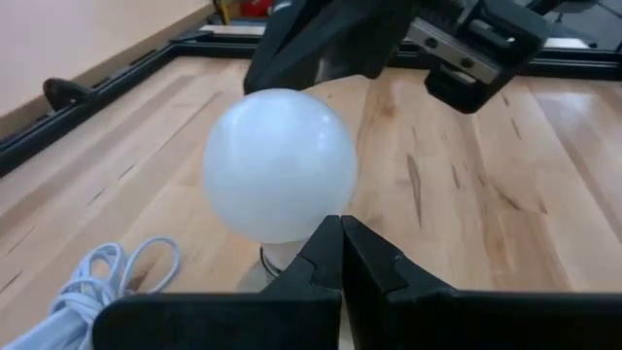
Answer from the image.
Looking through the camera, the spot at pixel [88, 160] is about 35.8 centimeters away.
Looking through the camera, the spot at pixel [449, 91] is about 18.4 centimeters away.
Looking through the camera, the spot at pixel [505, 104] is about 41.2 centimeters away.
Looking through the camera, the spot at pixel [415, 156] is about 33.6 centimeters away.
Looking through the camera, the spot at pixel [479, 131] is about 36.7 centimeters away.
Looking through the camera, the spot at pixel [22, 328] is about 21.5 centimeters away.
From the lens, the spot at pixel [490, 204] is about 28.1 centimeters away.
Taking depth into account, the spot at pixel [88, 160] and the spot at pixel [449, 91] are 38.1 centimeters apart.
